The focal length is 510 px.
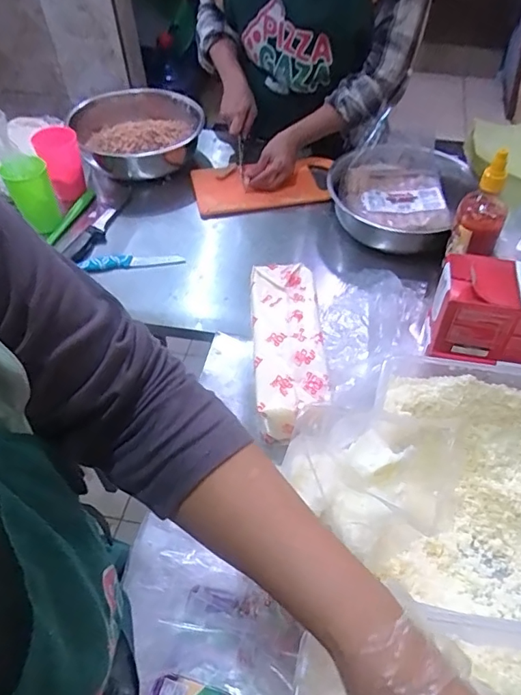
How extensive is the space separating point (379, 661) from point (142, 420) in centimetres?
19.6

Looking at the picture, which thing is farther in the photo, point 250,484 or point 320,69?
point 320,69

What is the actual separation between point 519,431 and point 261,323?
1.137 feet

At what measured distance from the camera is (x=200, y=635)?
19.28 inches

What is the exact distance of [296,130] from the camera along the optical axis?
3.467 feet

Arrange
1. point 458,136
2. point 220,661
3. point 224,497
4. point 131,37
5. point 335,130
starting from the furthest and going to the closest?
point 131,37 > point 458,136 > point 335,130 > point 220,661 > point 224,497

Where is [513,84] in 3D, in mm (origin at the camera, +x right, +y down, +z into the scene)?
(924, -947, 1951)

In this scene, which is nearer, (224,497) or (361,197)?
(224,497)

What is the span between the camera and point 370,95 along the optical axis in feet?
3.370

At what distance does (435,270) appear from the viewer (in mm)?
850

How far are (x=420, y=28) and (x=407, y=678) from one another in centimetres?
104.7

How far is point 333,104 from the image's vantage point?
1.007 metres

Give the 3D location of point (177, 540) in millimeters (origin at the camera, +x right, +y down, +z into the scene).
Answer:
(-93, 218, 561)

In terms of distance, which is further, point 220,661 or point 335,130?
point 335,130

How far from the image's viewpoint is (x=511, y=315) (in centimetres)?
58.3

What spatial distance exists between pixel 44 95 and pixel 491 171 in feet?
5.786

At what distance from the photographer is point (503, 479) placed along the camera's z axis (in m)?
0.564

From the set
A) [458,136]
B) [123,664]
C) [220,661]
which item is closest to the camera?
[123,664]

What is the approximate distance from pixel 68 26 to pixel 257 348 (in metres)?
1.619

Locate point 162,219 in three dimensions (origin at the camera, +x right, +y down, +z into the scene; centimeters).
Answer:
(-18.1, -23.5, 100.3)

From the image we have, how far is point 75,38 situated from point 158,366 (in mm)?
1841

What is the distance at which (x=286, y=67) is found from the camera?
102.3 cm

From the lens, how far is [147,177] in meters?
1.036
